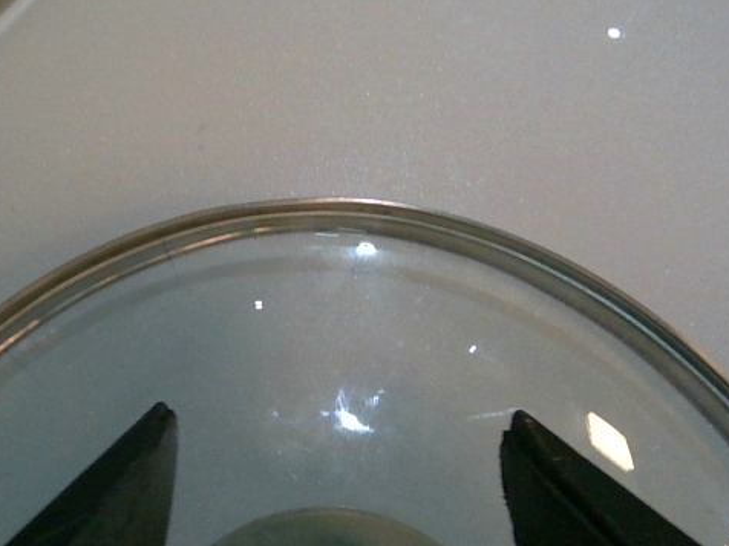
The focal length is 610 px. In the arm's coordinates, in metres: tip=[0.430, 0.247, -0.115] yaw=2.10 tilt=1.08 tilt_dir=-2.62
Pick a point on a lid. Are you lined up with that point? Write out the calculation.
Lid: pixel (346, 351)
Where the gripper would land if lowered straight down: (314, 501)
Error right in the picture ≈ 0.009 m
Error up in the picture ≈ 0.039 m
Picture right, in the arm's axes = (cos(yaw), sin(yaw)) = (cos(2.10), sin(2.10)) = (-0.505, 0.863)
Picture up, in the arm's axes = (-sin(yaw), cos(yaw)) = (-0.863, -0.505)
Move = error right · picture right + error up · picture up = 0.009 · (-0.505, 0.863) + 0.039 · (-0.863, -0.505) = (-0.038, -0.012) m
Goal = tip + move = (0.430, 0.247) + (-0.038, -0.012) = (0.392, 0.235) m
Distance to move = √((-0.038)² + (-0.012)²) = 0.040 m
Lined up (within 0.02 m)? 0.040 ≥ 0.02, so no
